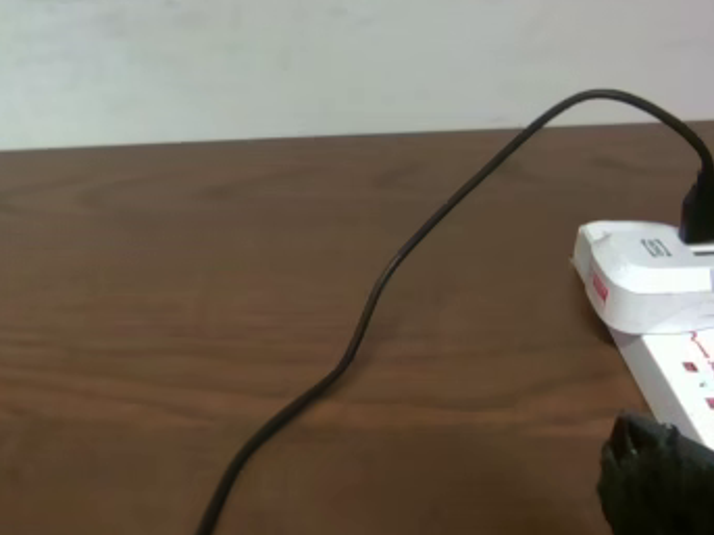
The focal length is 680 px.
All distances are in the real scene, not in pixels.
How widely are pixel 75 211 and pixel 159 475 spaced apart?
0.280 metres

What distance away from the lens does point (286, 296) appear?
0.407m

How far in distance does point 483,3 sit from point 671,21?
14.5 cm

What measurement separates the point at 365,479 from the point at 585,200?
0.944 feet

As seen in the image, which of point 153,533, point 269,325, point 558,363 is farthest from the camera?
point 269,325

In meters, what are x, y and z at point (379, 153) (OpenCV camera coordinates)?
(0.017, -0.096, 0.574)

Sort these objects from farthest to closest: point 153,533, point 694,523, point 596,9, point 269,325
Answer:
point 596,9 → point 269,325 → point 153,533 → point 694,523

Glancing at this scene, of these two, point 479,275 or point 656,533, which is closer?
point 656,533

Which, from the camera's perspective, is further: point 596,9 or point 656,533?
point 596,9

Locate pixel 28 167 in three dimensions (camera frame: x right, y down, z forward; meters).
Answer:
(-0.298, -0.091, 0.571)

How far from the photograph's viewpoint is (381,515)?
282 mm

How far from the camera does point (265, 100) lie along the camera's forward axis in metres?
0.594

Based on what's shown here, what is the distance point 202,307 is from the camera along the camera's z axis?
1.309ft

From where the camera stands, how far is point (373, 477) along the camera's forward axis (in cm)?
29.7

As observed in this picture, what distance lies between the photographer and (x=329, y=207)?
49.8 cm

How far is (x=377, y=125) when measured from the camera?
24.06 inches

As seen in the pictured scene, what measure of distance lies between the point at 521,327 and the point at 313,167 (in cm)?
24.0

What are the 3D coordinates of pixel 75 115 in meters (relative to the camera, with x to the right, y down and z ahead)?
(-0.261, -0.142, 0.592)

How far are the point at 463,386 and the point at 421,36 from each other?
335 mm

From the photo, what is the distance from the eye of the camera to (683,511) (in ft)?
0.282

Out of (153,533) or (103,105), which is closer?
(153,533)

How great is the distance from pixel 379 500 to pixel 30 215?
1.204 ft

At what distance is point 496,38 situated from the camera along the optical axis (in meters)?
0.572
